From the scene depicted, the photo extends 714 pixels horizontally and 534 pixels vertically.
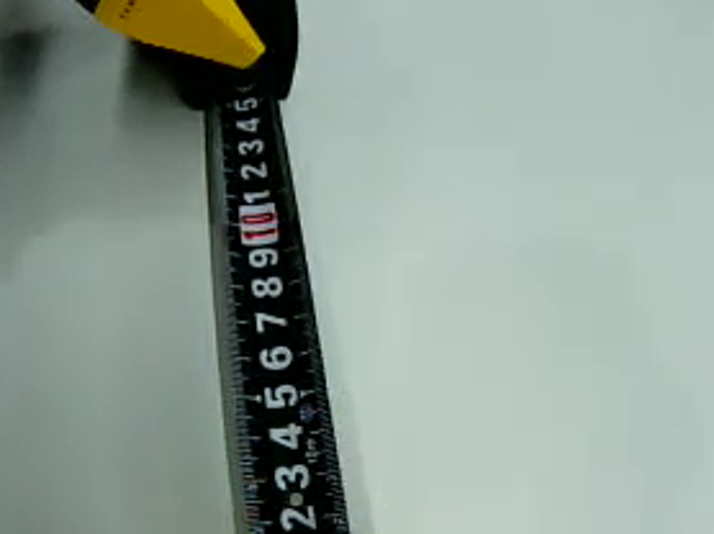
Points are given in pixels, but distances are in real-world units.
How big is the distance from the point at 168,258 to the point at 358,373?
0.07 meters

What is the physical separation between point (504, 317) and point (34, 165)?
0.551 feet

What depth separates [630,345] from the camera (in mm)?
154

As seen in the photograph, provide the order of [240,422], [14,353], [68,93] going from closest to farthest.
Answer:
[240,422]
[14,353]
[68,93]

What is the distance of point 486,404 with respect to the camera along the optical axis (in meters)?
0.14

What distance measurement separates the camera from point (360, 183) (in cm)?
17.2

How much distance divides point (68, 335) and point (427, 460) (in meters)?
0.11

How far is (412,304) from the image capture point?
0.508 feet

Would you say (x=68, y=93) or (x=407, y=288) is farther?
(x=68, y=93)

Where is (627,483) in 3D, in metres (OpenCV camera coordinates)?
(0.080, 0.061, 0.135)

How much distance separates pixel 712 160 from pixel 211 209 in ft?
0.66

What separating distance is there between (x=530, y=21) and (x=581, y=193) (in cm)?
9.3

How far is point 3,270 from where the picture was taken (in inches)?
5.95

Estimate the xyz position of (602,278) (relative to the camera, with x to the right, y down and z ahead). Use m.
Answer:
(0.079, 0.003, 0.163)

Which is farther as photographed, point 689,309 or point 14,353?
point 689,309

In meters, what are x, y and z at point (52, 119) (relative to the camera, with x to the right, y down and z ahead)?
(-0.115, -0.059, 0.180)

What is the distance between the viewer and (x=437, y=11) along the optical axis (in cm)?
21.5

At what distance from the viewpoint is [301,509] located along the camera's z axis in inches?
4.24

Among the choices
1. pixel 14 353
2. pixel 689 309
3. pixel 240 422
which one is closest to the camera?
pixel 240 422

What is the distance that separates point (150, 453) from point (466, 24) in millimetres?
201

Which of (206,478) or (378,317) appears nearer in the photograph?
(206,478)

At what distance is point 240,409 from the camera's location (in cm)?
11.7

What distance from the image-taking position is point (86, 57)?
19.5cm
